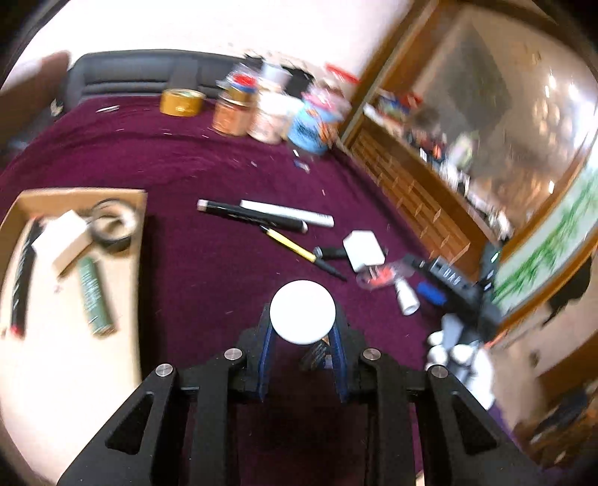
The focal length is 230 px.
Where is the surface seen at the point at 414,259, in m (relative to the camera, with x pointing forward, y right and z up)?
(0.285, 0.156, -0.009)

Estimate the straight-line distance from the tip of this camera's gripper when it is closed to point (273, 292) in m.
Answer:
0.115

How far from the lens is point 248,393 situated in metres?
0.063

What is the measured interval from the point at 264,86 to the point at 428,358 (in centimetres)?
63.3

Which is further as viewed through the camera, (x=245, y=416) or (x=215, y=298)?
(x=215, y=298)

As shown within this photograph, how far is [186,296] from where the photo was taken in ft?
0.638

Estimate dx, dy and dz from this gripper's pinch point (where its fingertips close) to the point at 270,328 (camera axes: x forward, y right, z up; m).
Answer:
(-0.036, -0.012, 0.002)

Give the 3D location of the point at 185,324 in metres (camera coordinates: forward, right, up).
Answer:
(0.177, -0.100, -0.063)

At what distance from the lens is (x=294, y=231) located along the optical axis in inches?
12.45

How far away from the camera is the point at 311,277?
0.279 metres

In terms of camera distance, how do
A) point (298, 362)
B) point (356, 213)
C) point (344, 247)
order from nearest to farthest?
point (298, 362)
point (344, 247)
point (356, 213)

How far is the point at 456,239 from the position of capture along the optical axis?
2.708 feet

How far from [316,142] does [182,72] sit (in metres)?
1.133

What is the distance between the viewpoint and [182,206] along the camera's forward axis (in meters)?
0.261

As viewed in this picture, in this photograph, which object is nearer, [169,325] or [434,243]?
[169,325]

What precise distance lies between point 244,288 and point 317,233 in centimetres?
15.4

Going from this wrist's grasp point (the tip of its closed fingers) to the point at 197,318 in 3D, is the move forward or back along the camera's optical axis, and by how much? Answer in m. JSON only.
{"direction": "forward", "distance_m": 0.056}

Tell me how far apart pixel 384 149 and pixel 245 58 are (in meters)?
1.049

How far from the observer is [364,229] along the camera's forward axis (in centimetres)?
41.1

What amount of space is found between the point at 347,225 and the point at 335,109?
0.258m

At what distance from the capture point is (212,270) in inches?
8.88

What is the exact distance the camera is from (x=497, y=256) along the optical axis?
21.4cm

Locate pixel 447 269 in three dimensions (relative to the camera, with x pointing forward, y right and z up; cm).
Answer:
(23.6, 17.9, -2.0)

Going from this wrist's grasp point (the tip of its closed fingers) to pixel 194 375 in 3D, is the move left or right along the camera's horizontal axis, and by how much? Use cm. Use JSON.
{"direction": "left", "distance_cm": 3.7}

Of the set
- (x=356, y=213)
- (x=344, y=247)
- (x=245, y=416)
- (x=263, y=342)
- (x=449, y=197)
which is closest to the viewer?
(x=263, y=342)

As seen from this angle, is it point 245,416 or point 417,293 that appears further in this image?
point 417,293

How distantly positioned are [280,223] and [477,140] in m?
1.162
